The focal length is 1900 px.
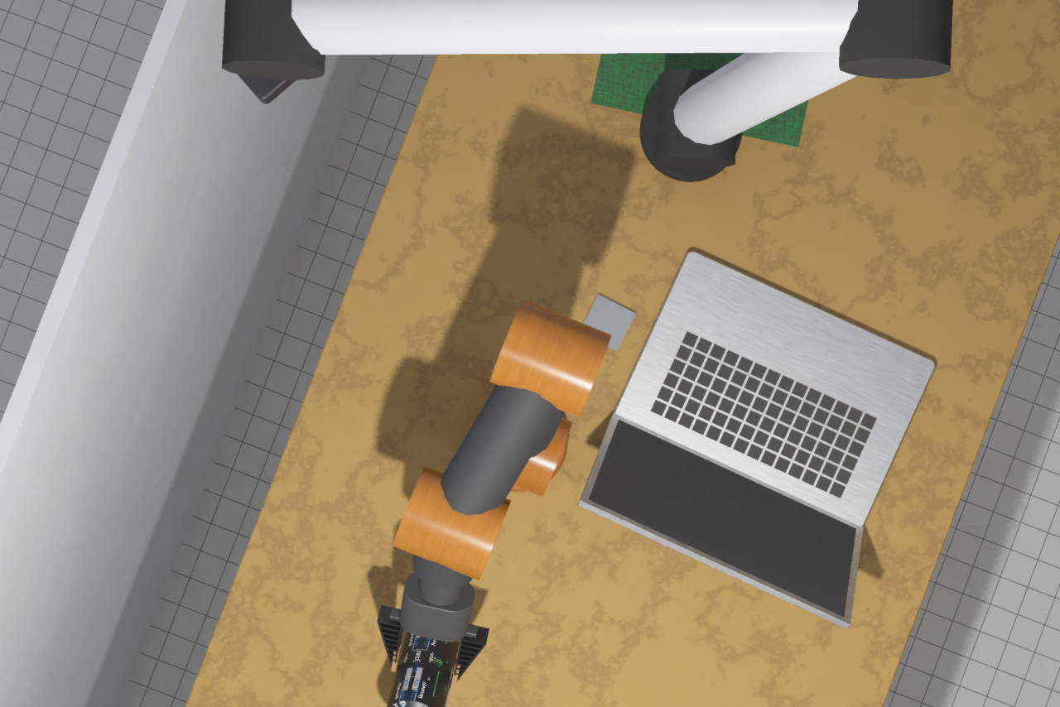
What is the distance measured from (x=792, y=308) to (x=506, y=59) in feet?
1.583

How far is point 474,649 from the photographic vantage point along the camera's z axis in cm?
224.7

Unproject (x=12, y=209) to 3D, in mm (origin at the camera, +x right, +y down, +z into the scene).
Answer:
(-910, -253, 3345)

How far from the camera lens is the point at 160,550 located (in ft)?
10.251

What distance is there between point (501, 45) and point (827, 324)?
32.04 inches

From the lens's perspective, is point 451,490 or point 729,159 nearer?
point 451,490

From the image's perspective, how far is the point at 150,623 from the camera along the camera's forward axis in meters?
3.314

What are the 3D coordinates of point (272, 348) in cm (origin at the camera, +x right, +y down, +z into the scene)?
(-45.1, -0.8, 333.6)

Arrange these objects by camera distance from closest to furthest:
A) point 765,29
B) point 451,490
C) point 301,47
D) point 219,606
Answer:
point 765,29 → point 301,47 → point 451,490 → point 219,606

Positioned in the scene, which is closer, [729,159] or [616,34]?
[616,34]

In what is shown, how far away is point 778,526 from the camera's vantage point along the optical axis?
2.320m

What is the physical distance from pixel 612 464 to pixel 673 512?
0.097 meters

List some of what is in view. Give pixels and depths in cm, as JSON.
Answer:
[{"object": "jar", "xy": [423, 672], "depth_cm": 226.3}]

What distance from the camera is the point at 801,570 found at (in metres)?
2.261

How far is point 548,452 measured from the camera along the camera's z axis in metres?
2.208

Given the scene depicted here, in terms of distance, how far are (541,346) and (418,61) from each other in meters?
1.448

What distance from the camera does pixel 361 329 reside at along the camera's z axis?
241.2 centimetres

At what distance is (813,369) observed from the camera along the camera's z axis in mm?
2398
